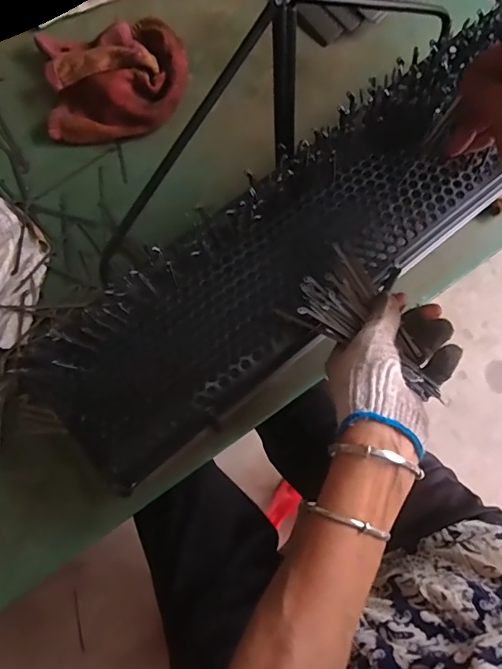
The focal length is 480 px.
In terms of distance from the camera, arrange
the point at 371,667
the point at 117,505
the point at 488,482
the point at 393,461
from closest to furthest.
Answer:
the point at 393,461, the point at 371,667, the point at 117,505, the point at 488,482

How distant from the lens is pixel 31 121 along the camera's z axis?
0.584 metres

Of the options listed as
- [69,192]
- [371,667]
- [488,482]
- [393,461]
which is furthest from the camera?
[488,482]

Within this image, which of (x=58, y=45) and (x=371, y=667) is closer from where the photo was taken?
(x=371, y=667)

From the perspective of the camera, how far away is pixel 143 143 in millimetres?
558

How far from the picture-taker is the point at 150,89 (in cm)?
54.8

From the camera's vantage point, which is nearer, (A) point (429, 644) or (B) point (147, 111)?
(A) point (429, 644)

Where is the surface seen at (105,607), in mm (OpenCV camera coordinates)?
(-285, 535, 935)

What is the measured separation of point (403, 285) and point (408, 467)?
0.275 meters

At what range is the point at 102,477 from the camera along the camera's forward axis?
46.4cm

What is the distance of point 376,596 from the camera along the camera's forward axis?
15.58 inches

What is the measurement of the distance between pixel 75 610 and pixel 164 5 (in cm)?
103.4

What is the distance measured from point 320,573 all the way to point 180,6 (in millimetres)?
676

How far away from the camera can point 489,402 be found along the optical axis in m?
1.096

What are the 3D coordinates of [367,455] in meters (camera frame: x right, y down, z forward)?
(0.073, 0.076, 0.300)

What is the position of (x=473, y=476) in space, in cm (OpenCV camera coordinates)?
(48.0, 30.8, 103.3)

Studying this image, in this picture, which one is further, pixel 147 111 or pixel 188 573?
pixel 147 111

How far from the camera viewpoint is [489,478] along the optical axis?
103.3cm

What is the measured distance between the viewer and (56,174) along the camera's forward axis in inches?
21.86

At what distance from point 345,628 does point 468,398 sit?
3.023 ft

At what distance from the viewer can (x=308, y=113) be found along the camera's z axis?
1.970 ft

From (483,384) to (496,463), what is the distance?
17.7cm

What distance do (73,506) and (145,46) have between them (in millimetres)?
507
